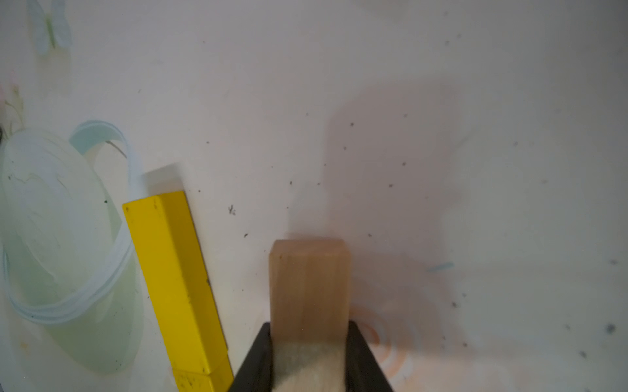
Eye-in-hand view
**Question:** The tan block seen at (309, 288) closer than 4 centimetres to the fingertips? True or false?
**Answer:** True

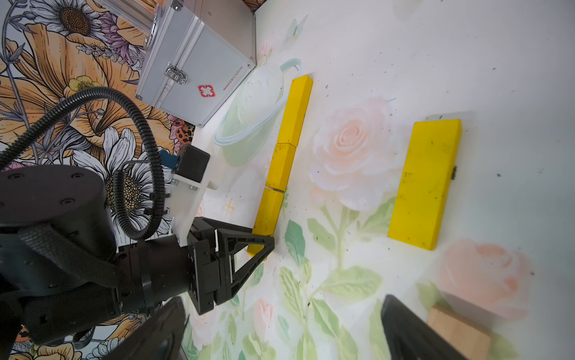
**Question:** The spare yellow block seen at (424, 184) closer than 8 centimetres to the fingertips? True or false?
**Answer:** False

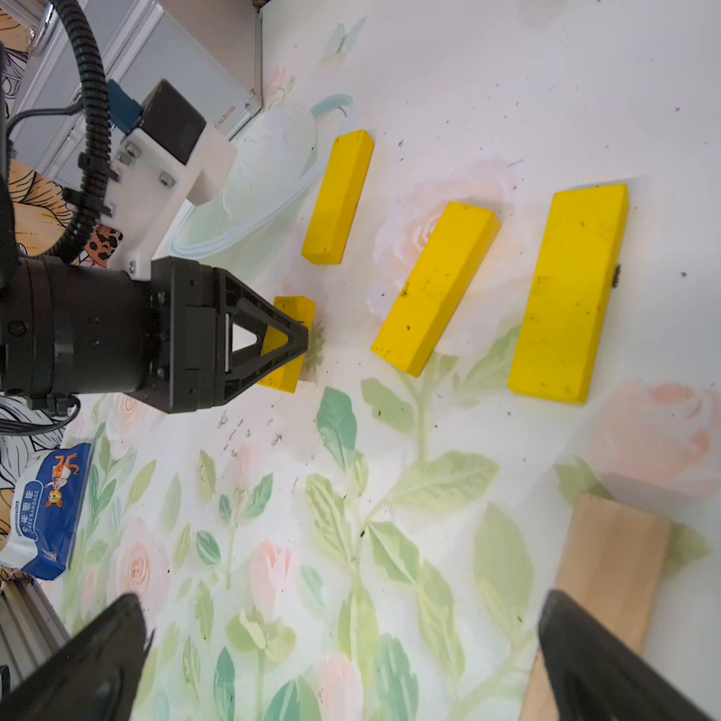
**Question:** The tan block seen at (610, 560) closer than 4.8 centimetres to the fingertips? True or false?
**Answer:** False

